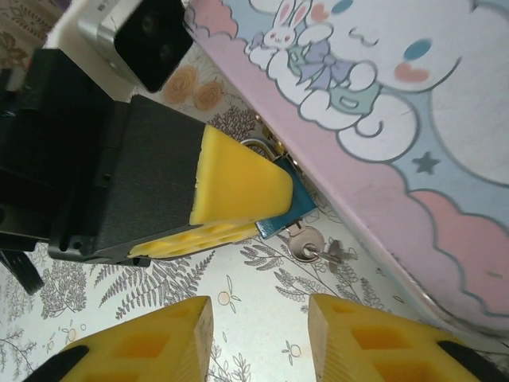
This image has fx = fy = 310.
Is the closest approach of the TCP's axis to the silver key within 20 mm? Reply YES or NO.
Answer: NO
what depth is the padlock at
Answer in mm. Leave out the unit.
Answer: 118
Check whether the tin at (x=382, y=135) sits less than 26 mm away from the jaw tips. Reply YES or NO.
Answer: NO
Along the approach axis only, how far from the fingertips to the silver key, in mm? Leave out the unit.
Answer: 74
Relative to the hand, does the padlock fall on the left or right?
Answer: right
How much up or down, in gripper terms, separates the jaws' aim from the padlock, in mm? Leave out the unit. Count up as positive.
Answer: 16
